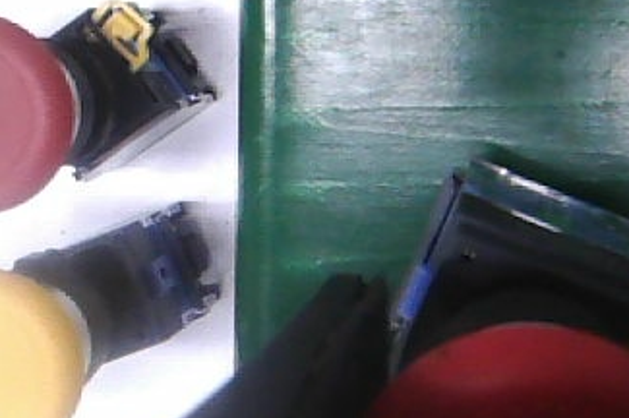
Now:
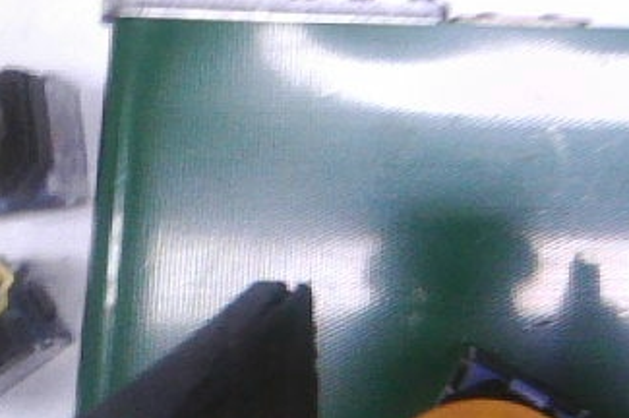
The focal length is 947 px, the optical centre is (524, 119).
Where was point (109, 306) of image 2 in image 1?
[267, 71]
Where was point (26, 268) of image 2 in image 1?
[161, 17]
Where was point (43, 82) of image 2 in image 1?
out of view
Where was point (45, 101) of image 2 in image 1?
out of view
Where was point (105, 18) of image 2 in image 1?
out of view
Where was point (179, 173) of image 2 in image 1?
out of view
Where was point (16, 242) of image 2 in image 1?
out of view
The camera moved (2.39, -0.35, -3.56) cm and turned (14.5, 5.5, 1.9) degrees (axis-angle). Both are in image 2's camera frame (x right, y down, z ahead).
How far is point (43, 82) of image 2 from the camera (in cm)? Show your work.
Same point in image 1: out of view, so can't triangulate
Estimated depth ≈ 26.0 cm
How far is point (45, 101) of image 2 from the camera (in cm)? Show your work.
Same point in image 1: out of view, so can't triangulate
Estimated depth ≈ 26.0 cm
